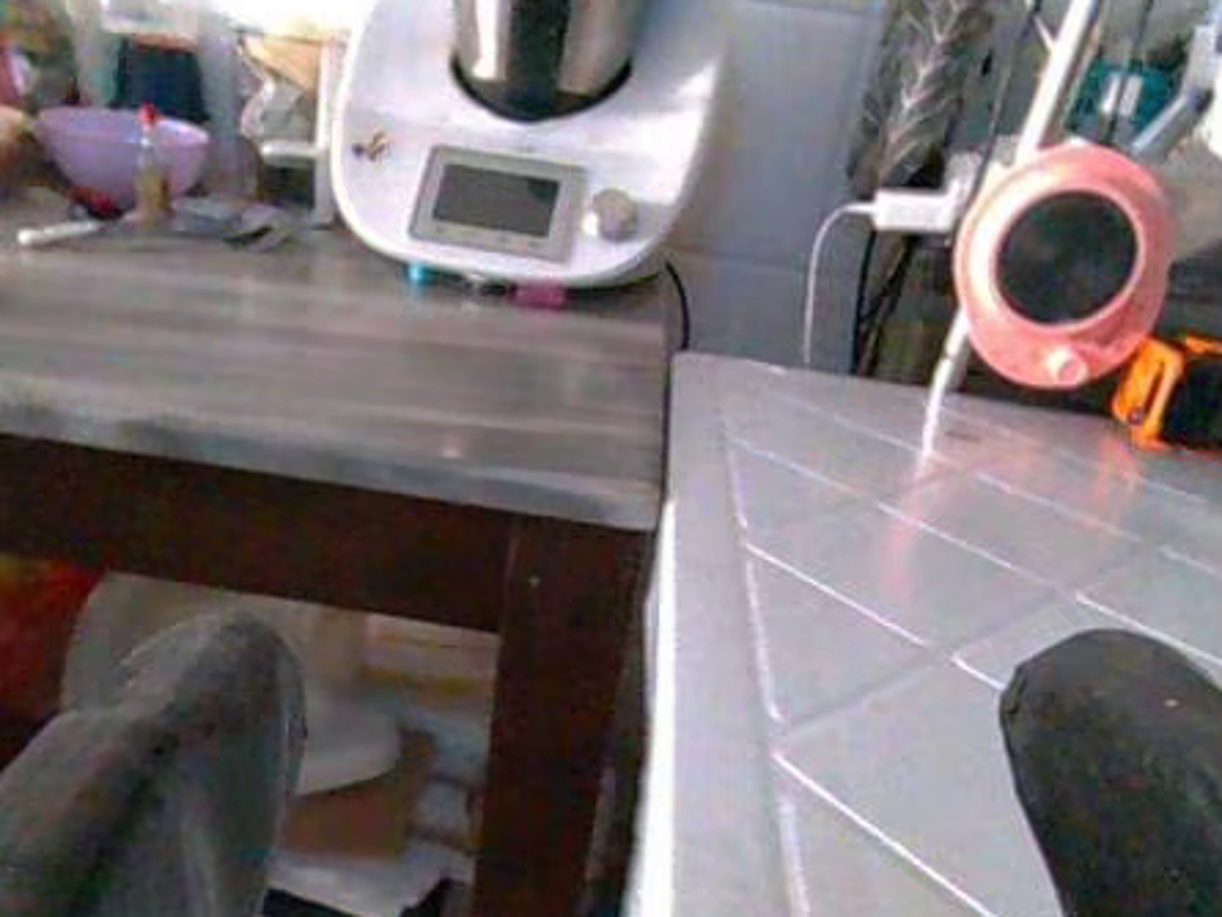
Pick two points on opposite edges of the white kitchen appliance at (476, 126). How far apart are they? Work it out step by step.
Actual span ≈ 27.3 cm
Opposite edges: (336, 126), (707, 126)
Span in the image = 707 - 336 = 371 px
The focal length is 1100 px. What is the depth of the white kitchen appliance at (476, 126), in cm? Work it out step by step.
Depth = focal length · actual span / span in the image = 1100 · 27.3 / 371 = 80.9 cm
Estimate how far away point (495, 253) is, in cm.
77.1
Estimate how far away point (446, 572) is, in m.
0.485
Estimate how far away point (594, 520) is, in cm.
45.7
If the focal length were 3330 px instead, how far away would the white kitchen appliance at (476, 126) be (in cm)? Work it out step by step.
Depth = focal length · actual span / span in the image = 3330 · 27.3 / 371 = 245.0 cm
